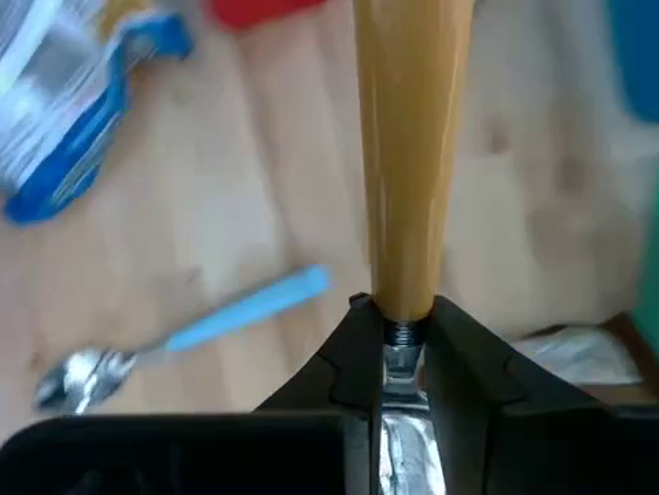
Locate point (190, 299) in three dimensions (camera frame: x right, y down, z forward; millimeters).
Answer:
(-72, 27, 241)

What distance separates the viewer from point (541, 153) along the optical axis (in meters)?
0.24

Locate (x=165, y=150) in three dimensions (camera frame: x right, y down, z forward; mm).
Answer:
(-84, -50, 238)

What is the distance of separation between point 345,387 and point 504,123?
212 mm

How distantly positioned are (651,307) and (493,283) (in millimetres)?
83

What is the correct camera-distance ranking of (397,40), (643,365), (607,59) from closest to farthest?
(397,40)
(643,365)
(607,59)

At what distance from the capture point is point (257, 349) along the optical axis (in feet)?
0.79

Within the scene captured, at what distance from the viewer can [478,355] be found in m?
0.07

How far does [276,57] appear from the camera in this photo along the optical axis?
235mm

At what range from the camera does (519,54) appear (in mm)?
234

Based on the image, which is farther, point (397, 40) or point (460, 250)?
point (460, 250)

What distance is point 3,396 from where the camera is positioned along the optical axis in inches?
9.58

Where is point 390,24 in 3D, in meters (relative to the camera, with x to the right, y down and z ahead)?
(0.008, -0.030, 0.061)

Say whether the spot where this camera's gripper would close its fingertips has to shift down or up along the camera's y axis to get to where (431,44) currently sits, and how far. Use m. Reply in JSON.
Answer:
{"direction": "up", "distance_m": 0.046}

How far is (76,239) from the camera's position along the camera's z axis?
24.0 centimetres

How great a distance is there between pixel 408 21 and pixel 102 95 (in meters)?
0.19

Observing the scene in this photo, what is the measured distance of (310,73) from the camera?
0.772 feet

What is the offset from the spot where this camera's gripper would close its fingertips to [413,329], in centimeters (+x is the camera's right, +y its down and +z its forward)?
(-0.2, -0.1, -1.3)

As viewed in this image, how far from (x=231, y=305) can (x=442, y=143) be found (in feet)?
0.60

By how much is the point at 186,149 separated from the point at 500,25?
17.9 centimetres

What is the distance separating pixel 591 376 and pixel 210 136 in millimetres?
224

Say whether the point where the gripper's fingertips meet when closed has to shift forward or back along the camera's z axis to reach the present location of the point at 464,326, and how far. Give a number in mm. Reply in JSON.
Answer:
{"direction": "back", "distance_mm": 21}

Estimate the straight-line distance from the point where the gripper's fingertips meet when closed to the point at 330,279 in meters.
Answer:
0.13

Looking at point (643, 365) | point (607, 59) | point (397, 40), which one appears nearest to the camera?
point (397, 40)

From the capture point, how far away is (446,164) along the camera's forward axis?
0.245ft

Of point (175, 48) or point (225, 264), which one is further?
point (225, 264)

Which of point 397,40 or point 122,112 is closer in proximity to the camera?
point 397,40
